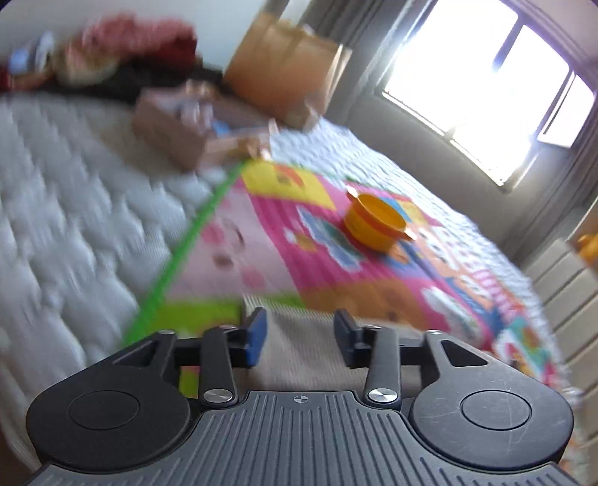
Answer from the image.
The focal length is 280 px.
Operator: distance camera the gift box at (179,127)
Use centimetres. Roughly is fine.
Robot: 39
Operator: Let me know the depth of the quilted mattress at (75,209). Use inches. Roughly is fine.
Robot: 10
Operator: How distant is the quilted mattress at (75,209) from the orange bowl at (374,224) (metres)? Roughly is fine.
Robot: 0.44
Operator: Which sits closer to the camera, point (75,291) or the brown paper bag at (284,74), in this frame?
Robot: point (75,291)
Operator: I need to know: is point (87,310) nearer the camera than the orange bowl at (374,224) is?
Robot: yes
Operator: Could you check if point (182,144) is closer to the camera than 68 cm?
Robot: yes
